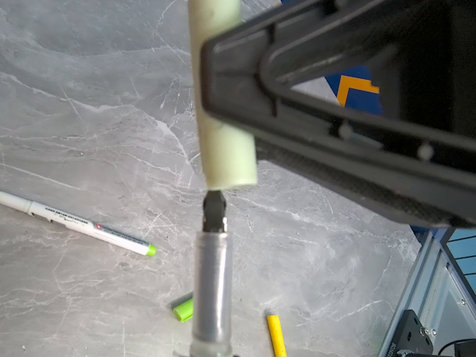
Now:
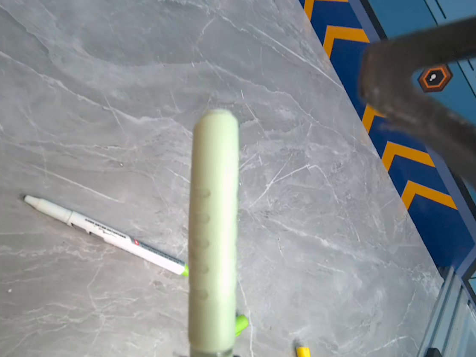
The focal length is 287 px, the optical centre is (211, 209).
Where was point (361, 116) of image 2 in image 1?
[335, 90]
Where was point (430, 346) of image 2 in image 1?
[406, 308]
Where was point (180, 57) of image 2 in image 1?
[138, 43]
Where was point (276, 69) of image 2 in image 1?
hidden
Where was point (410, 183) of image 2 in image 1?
hidden
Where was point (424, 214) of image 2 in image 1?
hidden
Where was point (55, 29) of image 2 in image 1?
[5, 23]
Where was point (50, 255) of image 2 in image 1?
[13, 244]
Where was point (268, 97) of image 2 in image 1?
hidden
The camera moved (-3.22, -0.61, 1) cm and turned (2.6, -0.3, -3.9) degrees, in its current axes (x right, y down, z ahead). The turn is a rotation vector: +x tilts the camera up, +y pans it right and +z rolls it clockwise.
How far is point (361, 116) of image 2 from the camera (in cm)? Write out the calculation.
Match in image 1: (335, 90)
Lens distortion: small, but non-square pixels can throw off triangulation
Depth ≈ 58.9 cm
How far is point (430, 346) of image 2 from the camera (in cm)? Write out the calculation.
Match in image 1: (406, 308)
Lens distortion: small, but non-square pixels can throw off triangulation
Depth ≈ 43.7 cm
